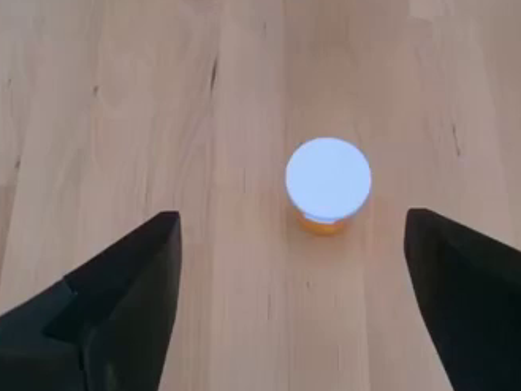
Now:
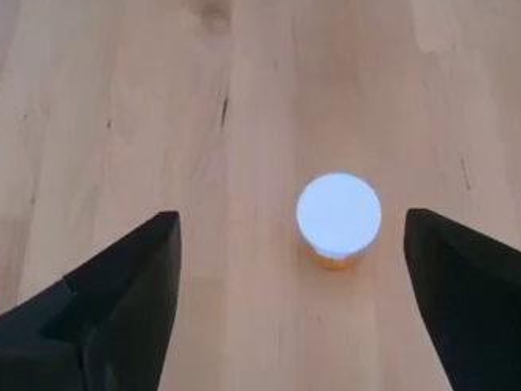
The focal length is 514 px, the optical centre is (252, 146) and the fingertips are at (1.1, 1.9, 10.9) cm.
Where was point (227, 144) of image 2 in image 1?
[216, 112]
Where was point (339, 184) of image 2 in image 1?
[329, 148]
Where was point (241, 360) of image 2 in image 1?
[228, 326]
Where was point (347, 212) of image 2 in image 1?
[336, 175]
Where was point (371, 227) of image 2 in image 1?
[361, 191]
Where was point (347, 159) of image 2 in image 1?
[337, 124]
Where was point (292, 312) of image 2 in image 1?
[280, 279]
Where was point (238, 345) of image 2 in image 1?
[225, 312]
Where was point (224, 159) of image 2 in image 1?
[212, 125]
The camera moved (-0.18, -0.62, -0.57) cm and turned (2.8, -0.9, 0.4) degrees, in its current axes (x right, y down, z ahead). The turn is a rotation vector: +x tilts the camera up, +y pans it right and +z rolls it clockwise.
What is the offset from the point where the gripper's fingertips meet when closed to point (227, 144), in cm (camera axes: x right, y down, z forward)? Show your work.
In image 1: (216, 112)
Lens distortion: small
With the camera's turn undone = (216, 112) rotated by (-2.8, 0.9, -0.4) degrees = (224, 137)
Parallax in y = 137 − 144 = -7 px, too small to triangulate
Depth ≈ 37.3 cm
Right of the camera = (x − centre x) × depth / focal length = (227 − 252) × 37.3 / 514 = -1.8 cm
Down from the camera = (y − centre y) × depth / focal length = (144 − 146) × 37.3 / 514 = -0.1 cm
Offset = (right, down, depth) − fingertips = (-1.8, -0.1, 37.3) − (1.1, 1.9, 10.9) = (-2.9, -2.0, 26.4) cm
Would closing now pinch that exact spot? no
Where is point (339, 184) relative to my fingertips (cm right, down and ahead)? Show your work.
In image 1: (329, 148)
Lens distortion: small
With the camera's turn undone = (329, 148) rotated by (-2.8, 0.9, -0.4) degrees = (337, 173)
Parallax in y = 173 − 184 = -11 px
Pixels from centre = 173 − 146 = 27 px
Depth = (focal length × move down − pixels from centre × move ahead) / parallax = (514 × (-0.62) − 27 × (-0.57)) / (-11) = (-318.68 − (-15.39)) / (-11) = -303.29 / (-11) = 27.6 cm
Right of the camera = (x − centre x) × depth / focal length = (339 − 252) × 27.6 / 514 = 4.7 cm
Down from the camera = (y − centre y) × depth / focal length = (184 − 146) × 27.6 / 514 = 2.0 cm
Offset = (right, down, depth) − fingertips = (4.7, 2.0, 27.6) − (1.1, 1.9, 10.9) = (3.6, 0.1, 16.7) cm
Would closing now pinch that exact spot? no
